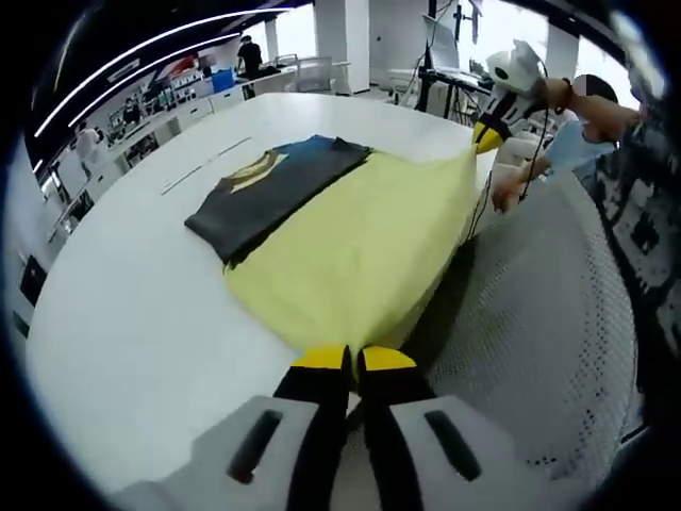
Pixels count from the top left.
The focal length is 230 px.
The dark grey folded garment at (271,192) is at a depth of 0.34 m.
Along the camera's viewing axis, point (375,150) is 0.41 m out.
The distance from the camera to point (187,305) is 0.22 m.
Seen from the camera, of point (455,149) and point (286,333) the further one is point (455,149).
